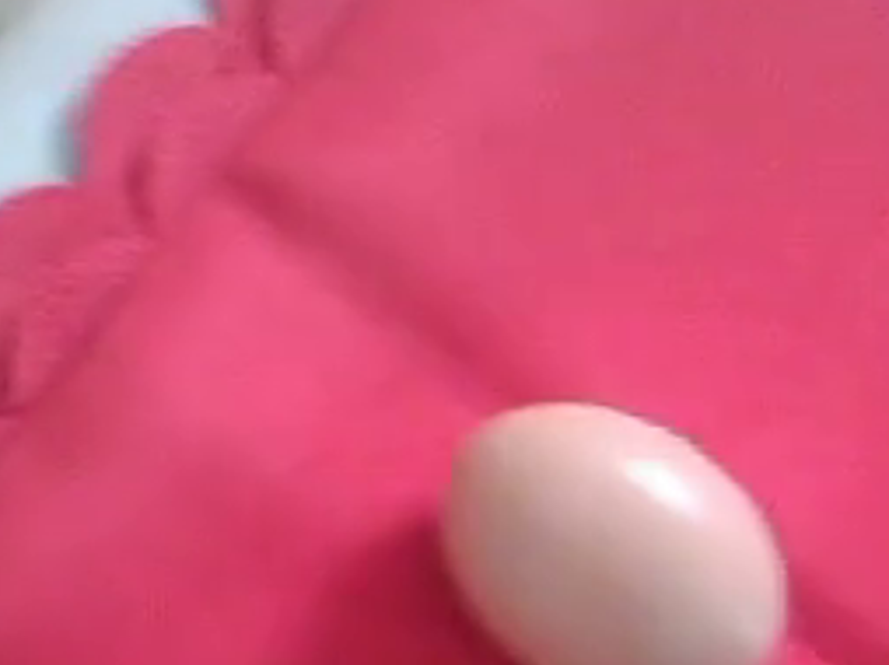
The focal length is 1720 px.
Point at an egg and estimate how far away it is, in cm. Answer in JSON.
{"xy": [610, 554], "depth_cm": 25.1}
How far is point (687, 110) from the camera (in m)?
0.31
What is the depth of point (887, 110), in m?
0.31
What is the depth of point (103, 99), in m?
0.29
